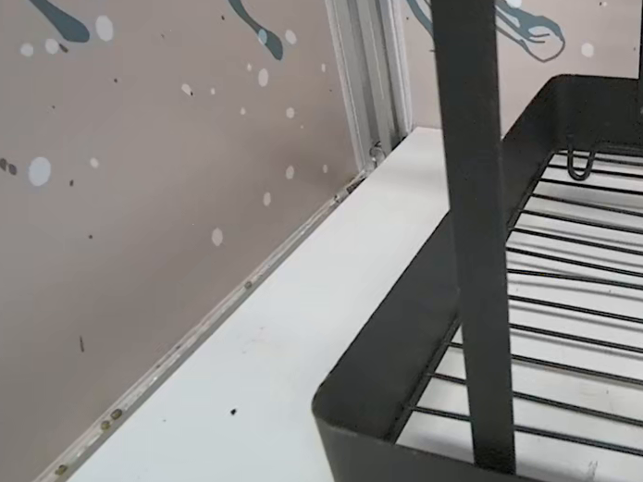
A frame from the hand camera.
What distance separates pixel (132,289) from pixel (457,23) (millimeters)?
326 millimeters

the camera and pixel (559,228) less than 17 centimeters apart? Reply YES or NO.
NO

